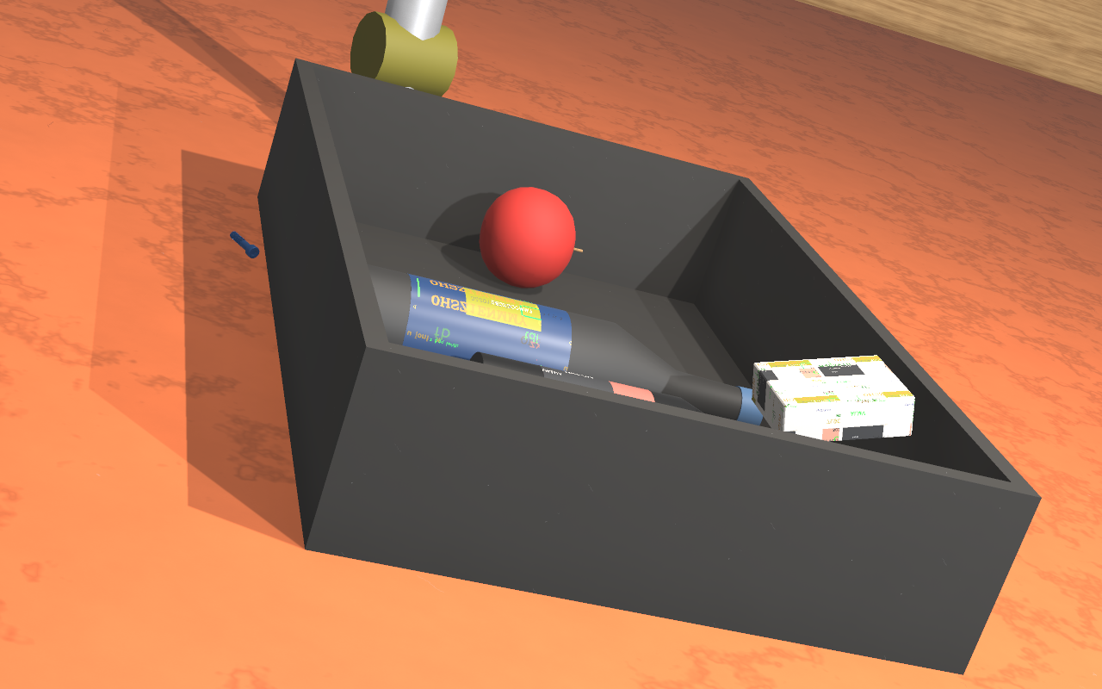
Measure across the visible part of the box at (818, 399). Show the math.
True span ~ 9.8 cm
Edges: (755, 404), (912, 394)
Span in pixels = sqrt((912 - 755)**2 + (404 - 394)**2) = 157 px
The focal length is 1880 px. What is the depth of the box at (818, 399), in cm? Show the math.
Depth = focal length * true span / span in pixels = 1880 * 9.8 / 157 = 117.4 cm
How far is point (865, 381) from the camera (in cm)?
117.7
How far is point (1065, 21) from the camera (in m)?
4.020
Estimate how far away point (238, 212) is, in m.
1.490
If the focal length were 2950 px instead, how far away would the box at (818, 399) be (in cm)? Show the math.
Depth = focal length * true span / span in pixels = 2950 * 9.8 / 157 = 184.1 cm
